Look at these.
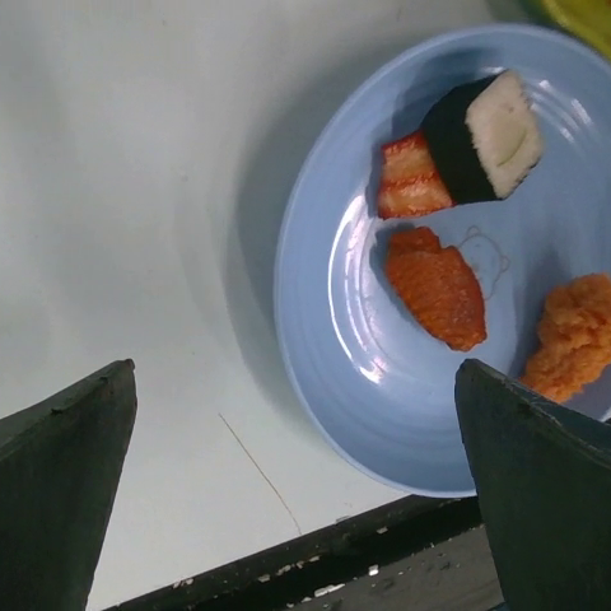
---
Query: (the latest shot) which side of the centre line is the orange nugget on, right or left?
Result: Right.
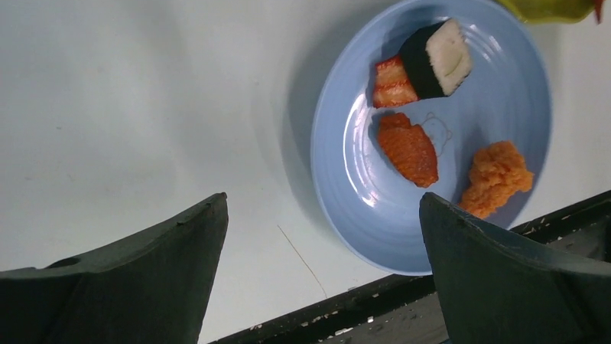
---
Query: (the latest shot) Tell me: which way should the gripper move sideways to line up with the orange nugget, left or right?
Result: Right.
